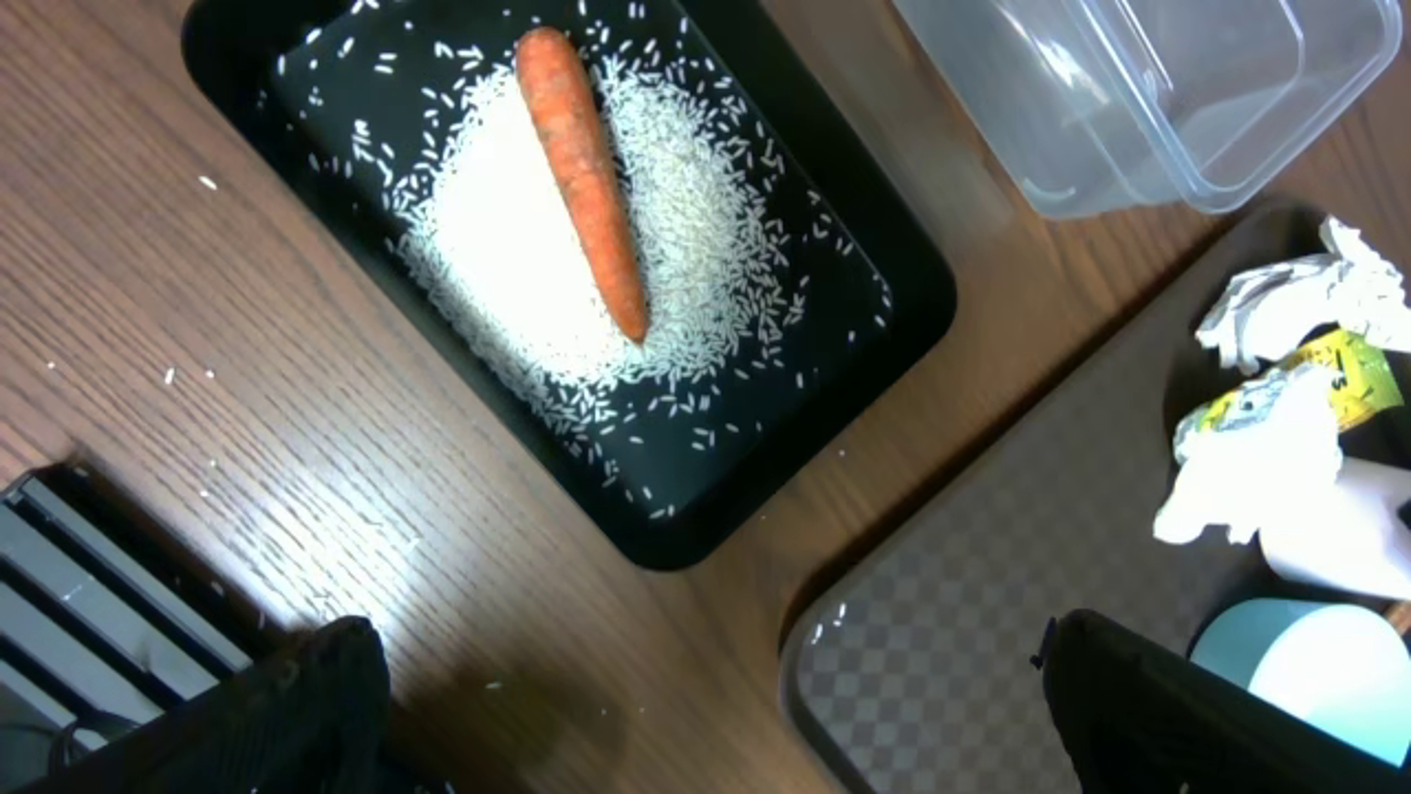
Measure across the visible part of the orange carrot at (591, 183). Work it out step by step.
Physical span ≈ 2.2 cm
Endpoints: (563, 195), (614, 175)
Apparent span = sqrt((614 - 563)^2 + (195 - 175)^2) = 55 px
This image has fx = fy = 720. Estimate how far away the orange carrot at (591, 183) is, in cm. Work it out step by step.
Depth = focal length * physical span / apparent span = 720 * 2.2 / 55 = 28.8 cm
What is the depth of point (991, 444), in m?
0.367
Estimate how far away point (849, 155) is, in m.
0.315
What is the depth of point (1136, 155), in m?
0.286
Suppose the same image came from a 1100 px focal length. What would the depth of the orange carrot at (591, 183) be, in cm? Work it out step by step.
Depth = focal length * physical span / apparent span = 1100 * 2.2 / 55 = 44.0 cm
